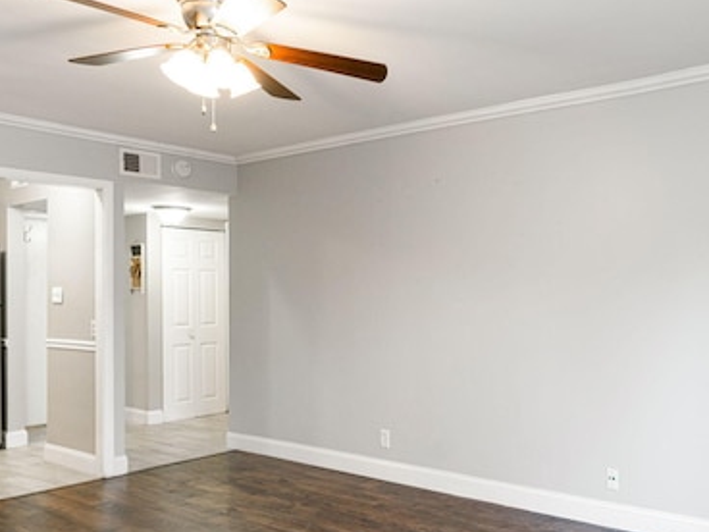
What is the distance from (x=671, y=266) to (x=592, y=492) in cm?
139

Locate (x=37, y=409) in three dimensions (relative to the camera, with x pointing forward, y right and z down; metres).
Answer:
(7.26, -3.30, 1.51)

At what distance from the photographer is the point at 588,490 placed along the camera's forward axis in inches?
155

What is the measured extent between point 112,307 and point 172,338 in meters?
2.26

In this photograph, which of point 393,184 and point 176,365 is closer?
point 393,184

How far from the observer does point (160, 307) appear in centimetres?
740

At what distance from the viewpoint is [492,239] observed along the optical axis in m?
4.43

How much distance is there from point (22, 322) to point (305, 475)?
132 inches

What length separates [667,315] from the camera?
145 inches

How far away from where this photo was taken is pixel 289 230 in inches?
223

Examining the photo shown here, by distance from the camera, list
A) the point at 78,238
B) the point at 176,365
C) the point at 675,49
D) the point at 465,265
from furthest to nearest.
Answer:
the point at 176,365 → the point at 78,238 → the point at 465,265 → the point at 675,49

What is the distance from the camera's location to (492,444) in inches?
172

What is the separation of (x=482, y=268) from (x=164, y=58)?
2267 mm

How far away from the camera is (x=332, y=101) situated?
4271mm

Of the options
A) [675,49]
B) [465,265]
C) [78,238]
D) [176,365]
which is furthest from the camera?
[176,365]

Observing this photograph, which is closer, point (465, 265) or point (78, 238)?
point (465, 265)

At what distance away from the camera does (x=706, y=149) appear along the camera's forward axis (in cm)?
361

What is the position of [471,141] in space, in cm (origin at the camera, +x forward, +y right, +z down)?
(456, 77, -82)

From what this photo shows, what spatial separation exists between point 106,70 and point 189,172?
2.08 m

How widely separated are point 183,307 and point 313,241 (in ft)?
8.85

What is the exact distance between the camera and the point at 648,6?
9.30 feet

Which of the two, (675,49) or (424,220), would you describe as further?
(424,220)

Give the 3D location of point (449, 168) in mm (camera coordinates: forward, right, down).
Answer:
(4666, 648, -653)
